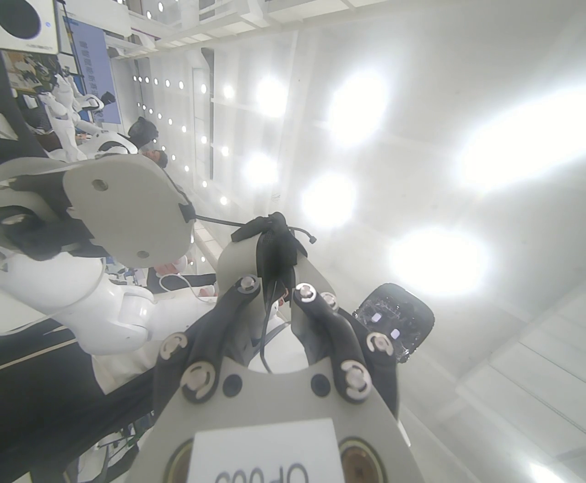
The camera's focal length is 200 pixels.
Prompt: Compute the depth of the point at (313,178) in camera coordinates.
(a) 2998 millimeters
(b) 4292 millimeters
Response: b

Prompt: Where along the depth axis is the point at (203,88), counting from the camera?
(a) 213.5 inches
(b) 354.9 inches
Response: a

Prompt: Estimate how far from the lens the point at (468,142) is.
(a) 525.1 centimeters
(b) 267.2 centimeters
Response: b

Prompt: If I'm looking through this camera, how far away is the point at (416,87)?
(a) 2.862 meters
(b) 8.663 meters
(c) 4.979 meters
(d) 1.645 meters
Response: a

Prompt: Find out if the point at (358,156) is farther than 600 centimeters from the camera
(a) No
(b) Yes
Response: a

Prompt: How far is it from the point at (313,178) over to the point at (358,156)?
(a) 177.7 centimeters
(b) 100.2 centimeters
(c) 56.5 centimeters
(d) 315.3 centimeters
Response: b

